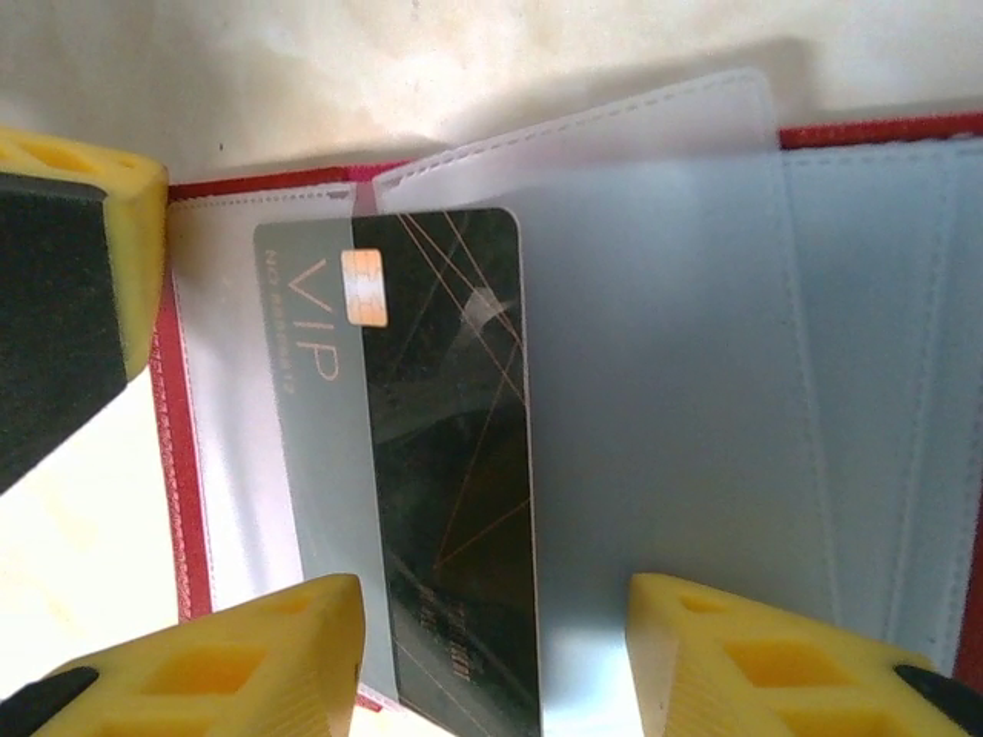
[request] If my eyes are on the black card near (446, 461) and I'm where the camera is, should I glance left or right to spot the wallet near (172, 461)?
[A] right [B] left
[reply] B
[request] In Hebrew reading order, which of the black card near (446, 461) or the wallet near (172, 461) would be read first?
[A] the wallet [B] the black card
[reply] B
